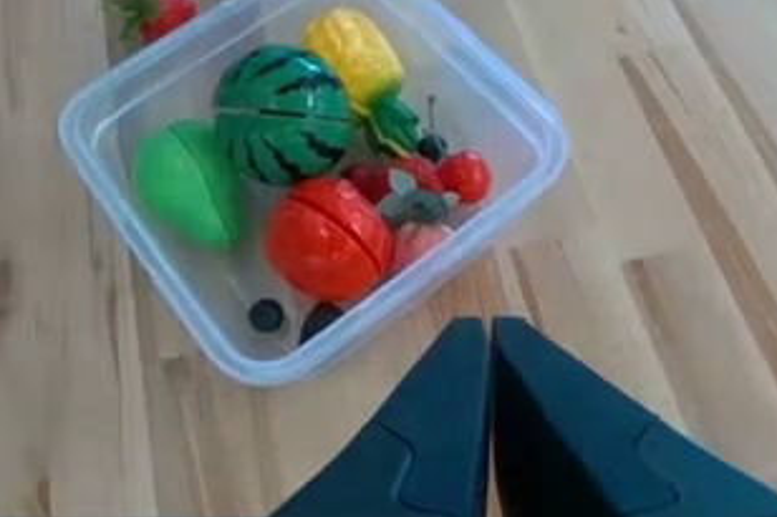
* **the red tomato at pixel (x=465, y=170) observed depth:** 39 cm
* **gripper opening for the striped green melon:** 6 cm
